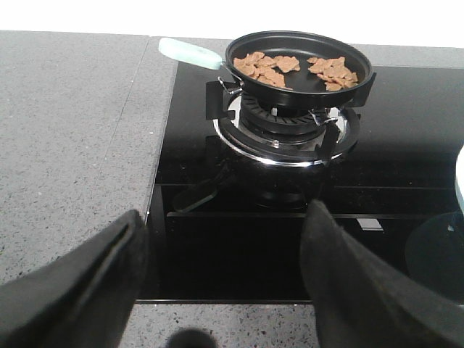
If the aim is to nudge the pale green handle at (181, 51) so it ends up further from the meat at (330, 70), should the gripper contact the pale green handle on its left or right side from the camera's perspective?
right
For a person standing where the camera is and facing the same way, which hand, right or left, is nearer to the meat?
right
